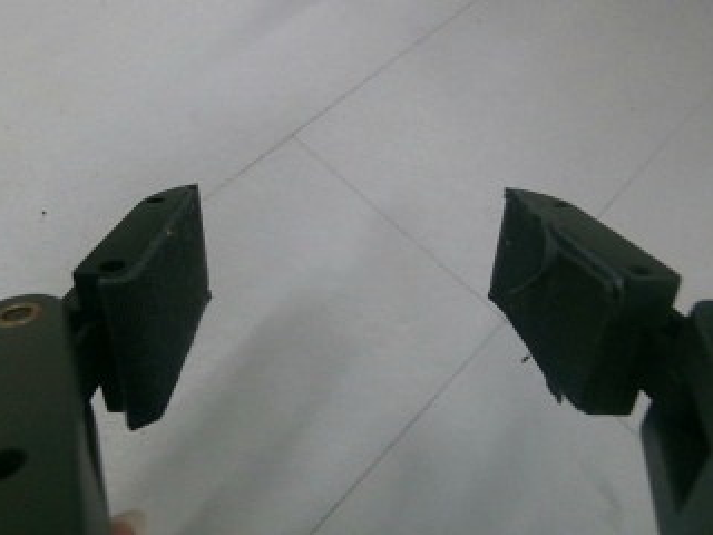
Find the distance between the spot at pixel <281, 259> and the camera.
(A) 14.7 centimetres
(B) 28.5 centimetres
(A) 14.7 centimetres
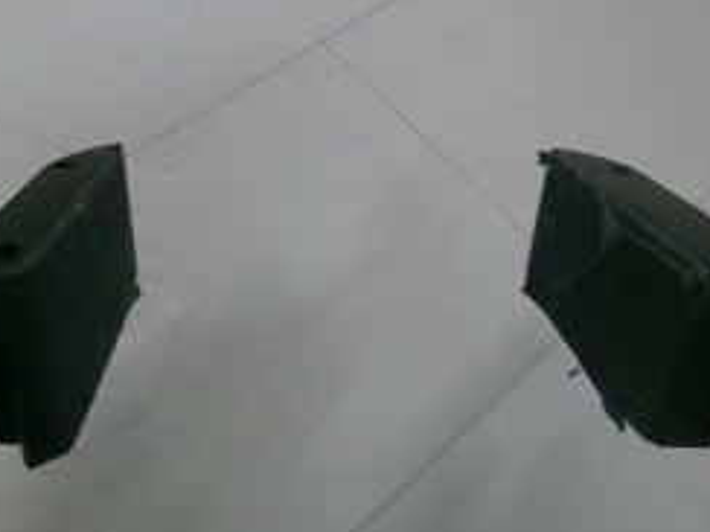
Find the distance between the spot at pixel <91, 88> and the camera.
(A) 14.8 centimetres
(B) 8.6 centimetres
(A) 14.8 centimetres
